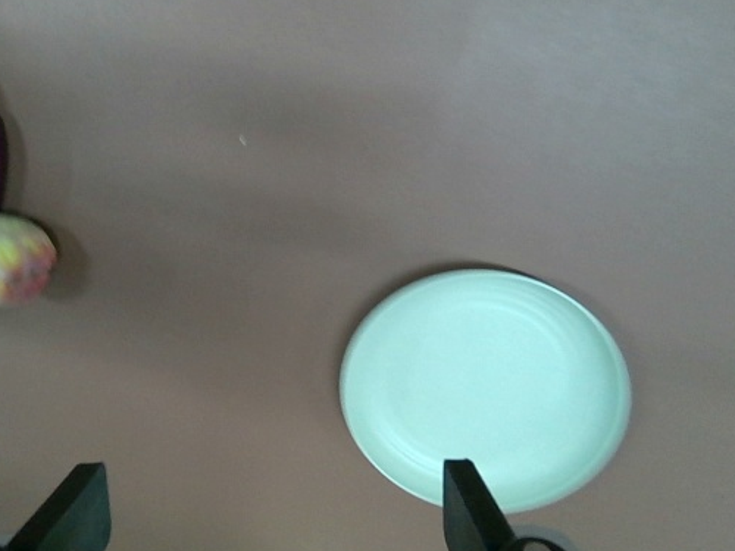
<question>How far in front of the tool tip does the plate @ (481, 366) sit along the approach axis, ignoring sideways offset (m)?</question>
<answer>0.304 m.</answer>
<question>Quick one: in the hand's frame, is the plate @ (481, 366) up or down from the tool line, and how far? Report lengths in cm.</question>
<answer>Down by 6.1 cm.</answer>
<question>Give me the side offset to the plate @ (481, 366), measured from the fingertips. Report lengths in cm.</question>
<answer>Right by 15.3 cm.</answer>
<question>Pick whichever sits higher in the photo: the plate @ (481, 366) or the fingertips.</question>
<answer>The plate @ (481, 366).</answer>
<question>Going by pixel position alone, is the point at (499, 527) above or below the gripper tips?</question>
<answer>Below.</answer>
